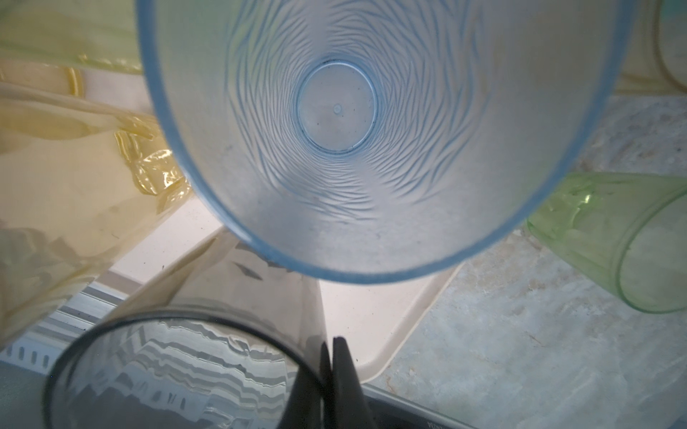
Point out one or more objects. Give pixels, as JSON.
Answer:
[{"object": "tall grey glass", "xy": [167, 371]}]

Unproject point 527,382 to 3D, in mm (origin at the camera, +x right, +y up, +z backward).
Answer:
(223, -175, -269)

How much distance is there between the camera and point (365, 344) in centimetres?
24.4

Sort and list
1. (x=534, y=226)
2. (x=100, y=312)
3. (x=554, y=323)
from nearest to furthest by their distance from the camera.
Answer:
(x=534, y=226)
(x=100, y=312)
(x=554, y=323)

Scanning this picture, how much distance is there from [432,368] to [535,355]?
11.1 cm

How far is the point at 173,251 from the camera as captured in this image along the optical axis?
0.205m

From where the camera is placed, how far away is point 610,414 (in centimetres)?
28.7

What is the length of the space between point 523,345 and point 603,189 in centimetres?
17.8

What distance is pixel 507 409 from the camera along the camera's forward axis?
0.923ft

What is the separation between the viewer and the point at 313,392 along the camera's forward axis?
2.71 inches

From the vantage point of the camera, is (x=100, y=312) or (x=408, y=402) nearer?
(x=100, y=312)

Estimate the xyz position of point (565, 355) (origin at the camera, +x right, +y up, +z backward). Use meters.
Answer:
(0.255, -0.141, -0.258)

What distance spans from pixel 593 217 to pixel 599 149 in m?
0.088

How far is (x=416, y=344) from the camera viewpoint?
0.818 feet

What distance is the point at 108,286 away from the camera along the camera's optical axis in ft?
0.699

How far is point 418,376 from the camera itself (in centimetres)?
26.3

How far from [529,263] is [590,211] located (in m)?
0.089

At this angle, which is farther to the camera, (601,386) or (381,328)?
(601,386)
